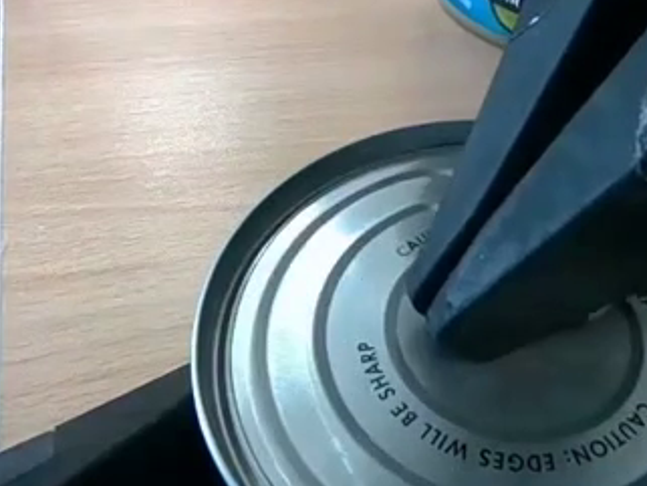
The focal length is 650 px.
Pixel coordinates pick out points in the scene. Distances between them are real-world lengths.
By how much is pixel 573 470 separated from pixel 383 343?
28mm

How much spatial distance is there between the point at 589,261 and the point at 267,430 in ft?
0.140

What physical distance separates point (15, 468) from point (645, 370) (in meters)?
0.072

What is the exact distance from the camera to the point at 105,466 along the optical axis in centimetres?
7.2

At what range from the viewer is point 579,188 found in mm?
62

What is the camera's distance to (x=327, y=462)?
7.6 centimetres

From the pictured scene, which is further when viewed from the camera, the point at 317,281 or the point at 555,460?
the point at 317,281

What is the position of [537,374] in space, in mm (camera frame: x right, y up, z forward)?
(27, -16, 78)

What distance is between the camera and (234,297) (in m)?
0.094

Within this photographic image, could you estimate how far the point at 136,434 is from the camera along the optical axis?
0.257ft

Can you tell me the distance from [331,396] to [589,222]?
38 mm

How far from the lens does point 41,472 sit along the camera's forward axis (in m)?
0.070

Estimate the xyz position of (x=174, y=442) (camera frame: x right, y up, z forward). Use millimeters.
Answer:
(-18, -25, 85)

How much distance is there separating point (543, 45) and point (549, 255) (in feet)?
0.115

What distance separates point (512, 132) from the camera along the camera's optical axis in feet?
0.278

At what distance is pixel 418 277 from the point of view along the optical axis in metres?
0.088

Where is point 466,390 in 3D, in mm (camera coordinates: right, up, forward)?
(18, -18, 78)

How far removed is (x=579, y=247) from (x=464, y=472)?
29 millimetres

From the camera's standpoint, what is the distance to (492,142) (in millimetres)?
88
